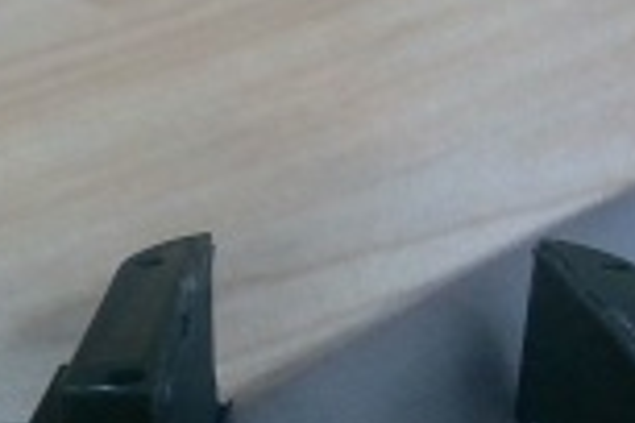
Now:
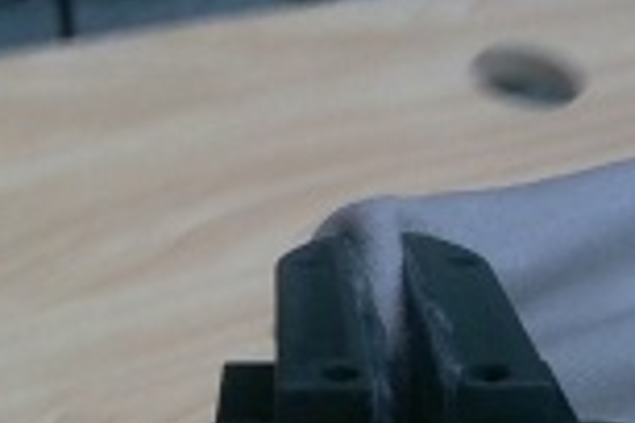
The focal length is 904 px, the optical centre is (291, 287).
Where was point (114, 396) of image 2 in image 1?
out of view
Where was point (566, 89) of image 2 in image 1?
out of view
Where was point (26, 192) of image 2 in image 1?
out of view
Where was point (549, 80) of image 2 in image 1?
out of view
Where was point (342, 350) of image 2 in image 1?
on the gripper
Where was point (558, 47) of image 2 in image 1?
out of view
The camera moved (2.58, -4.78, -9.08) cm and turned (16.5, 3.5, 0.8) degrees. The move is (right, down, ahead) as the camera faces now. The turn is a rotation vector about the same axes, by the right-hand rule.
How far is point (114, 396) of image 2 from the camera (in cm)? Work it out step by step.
Match in image 1: out of view, so can't triangulate
Depth by eye ~ 26.1 cm
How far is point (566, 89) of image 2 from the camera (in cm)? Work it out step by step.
Match in image 1: out of view, so can't triangulate
Depth by eye ~ 40.2 cm
